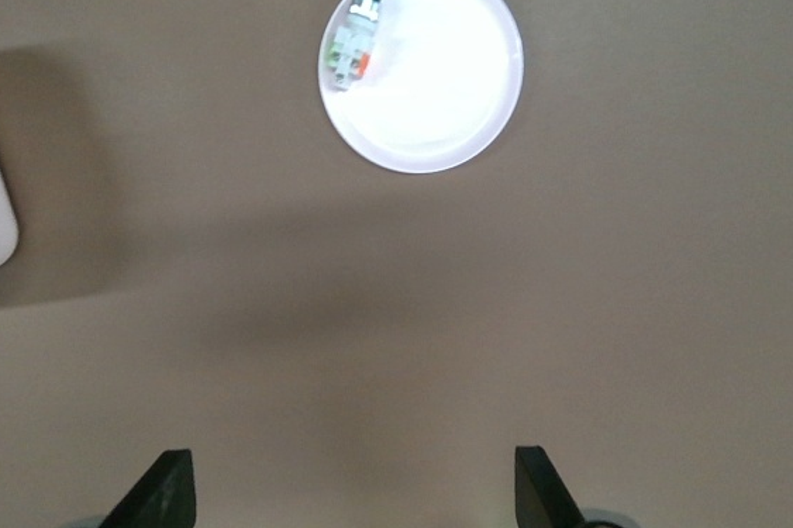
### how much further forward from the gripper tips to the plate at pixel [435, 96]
I'd say 372 millimeters.

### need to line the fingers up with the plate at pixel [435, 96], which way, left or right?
From what I can see, right.

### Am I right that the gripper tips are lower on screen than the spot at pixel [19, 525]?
No.

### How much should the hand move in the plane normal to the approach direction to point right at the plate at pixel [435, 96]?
Move the gripper 57 millimeters to the right and 172 millimeters up.

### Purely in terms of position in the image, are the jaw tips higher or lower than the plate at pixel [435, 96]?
The jaw tips are lower in the image.

